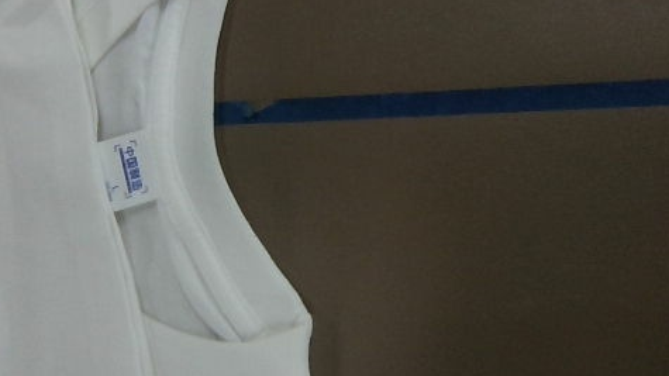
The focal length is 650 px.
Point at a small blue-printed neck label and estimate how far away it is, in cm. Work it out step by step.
Pixel: (121, 154)
Edges: (120, 135), (133, 206)
Span in pixels = √((133 − 120)² + (206 − 135)²) = 72 px
Physical span ≈ 3.1 cm
Depth = focal length × physical span ÷ span in pixels = 650 × 3.1 ÷ 72 = 28.0 cm
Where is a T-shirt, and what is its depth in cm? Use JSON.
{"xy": [126, 309], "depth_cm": 26.4}
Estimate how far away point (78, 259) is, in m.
0.272
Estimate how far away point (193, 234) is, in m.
0.266
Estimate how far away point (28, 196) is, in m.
0.282
